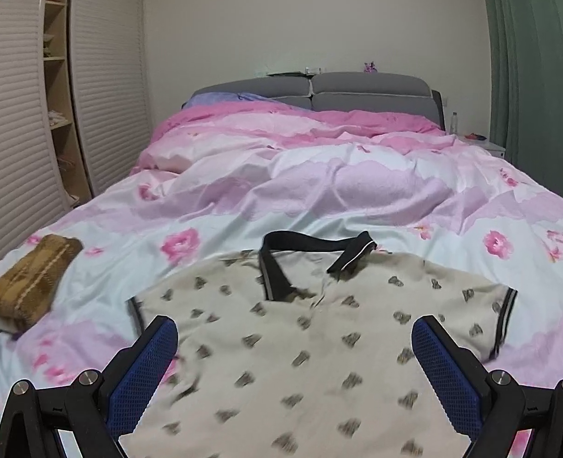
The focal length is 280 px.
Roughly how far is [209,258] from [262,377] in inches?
8.54

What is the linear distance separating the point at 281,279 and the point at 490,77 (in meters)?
2.543

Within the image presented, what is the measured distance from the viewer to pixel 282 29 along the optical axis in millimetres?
1834

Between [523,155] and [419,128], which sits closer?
[419,128]

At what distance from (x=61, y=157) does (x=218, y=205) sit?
1627 mm

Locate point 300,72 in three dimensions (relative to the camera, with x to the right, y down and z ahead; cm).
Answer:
(13.1, -117.4, 190.6)

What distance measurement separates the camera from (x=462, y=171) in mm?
598

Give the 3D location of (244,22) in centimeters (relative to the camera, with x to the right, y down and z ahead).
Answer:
(-31.7, -164.9, 182.7)

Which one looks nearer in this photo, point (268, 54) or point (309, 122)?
point (309, 122)

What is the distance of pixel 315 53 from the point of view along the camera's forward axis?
6.216 ft

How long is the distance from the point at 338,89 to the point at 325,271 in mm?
1756

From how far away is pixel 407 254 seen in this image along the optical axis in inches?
14.90

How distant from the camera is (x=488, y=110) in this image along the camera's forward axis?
180.7cm

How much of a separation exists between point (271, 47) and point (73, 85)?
147.3 centimetres

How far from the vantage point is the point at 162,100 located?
2156 millimetres

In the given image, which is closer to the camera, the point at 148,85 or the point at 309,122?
the point at 309,122

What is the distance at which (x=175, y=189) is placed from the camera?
651 millimetres

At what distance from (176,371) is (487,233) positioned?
0.552 m

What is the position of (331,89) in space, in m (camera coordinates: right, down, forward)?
(0.338, -0.971, 1.793)

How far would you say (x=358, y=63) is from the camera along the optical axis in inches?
74.01

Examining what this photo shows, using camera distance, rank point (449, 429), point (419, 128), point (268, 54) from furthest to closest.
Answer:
1. point (268, 54)
2. point (419, 128)
3. point (449, 429)

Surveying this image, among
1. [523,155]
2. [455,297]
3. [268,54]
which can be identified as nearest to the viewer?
[455,297]

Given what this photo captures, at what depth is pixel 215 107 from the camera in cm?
126.6
